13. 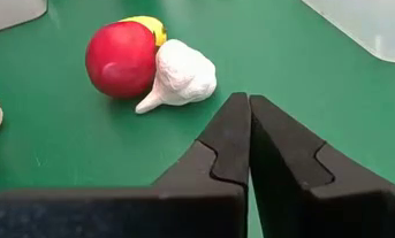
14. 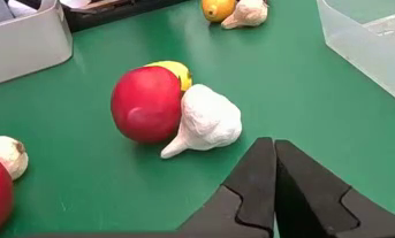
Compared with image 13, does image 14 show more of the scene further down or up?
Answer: up
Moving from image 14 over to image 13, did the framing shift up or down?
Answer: down
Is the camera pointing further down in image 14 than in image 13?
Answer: no
